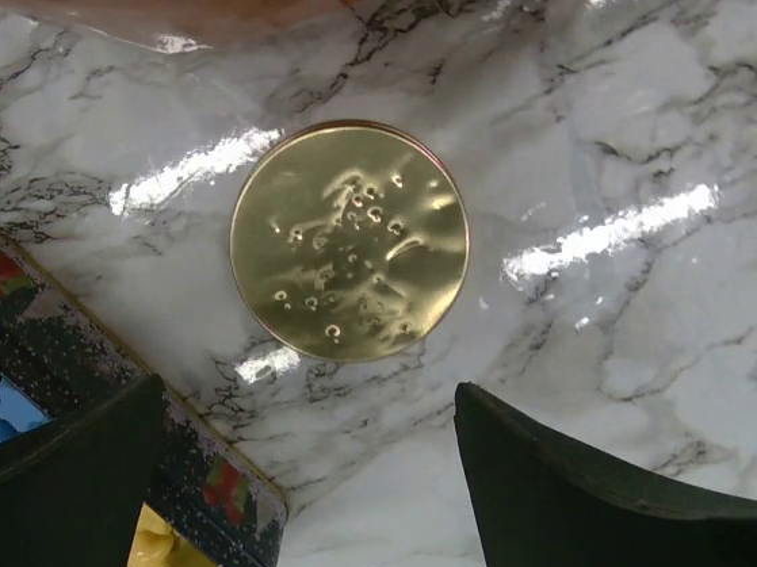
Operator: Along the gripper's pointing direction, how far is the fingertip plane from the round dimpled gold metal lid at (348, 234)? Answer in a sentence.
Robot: The round dimpled gold metal lid at (348, 234) lies ahead of the gripper tips, along the gripper axis, by 6.0 centimeters.
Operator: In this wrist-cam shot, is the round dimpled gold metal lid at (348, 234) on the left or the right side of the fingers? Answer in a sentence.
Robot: To line up with the round dimpled gold metal lid at (348, 234), the gripper must shift right.
